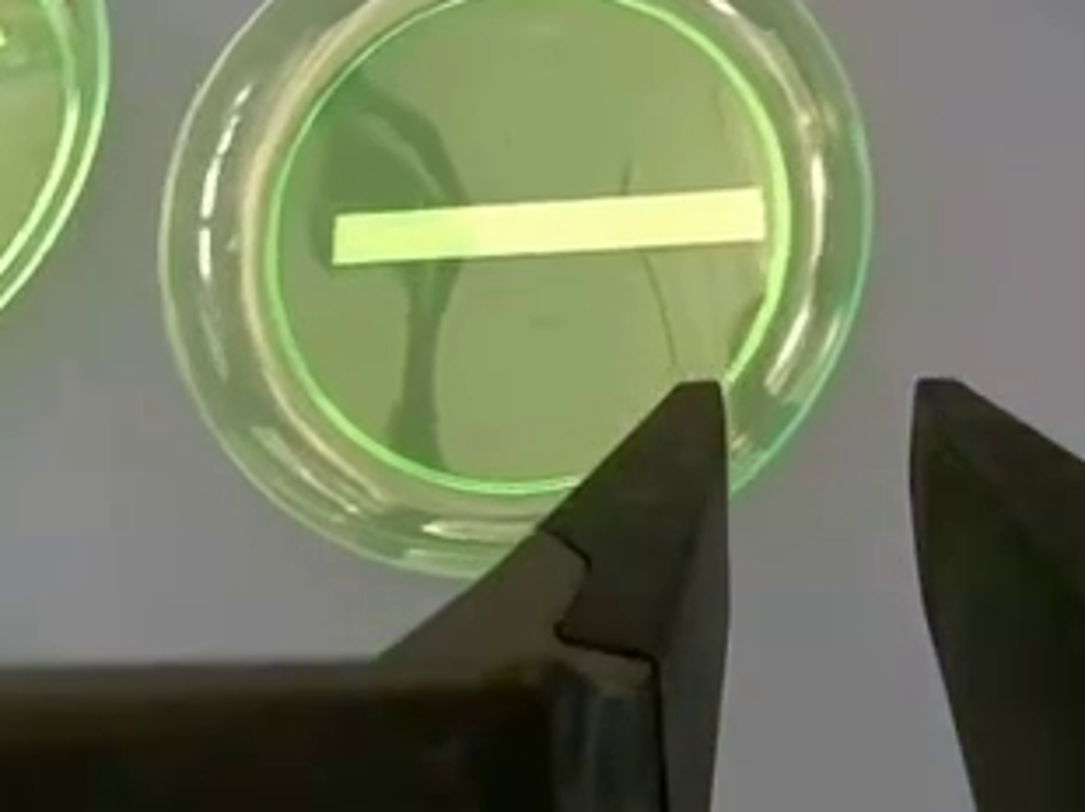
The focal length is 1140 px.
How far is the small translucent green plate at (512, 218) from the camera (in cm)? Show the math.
True span ≈ 16.3 cm
Edge pixels: (169, 328), (854, 105)
Apparent span = √((854 - 169)² + (328 - 105)²) = 720 px
Distance from the camera = focal length · true span / apparent span = 1140 · 16.3 / 720 = 25.8 cm
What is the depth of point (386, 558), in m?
0.240
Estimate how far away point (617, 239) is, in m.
0.254
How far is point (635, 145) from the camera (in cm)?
25.9
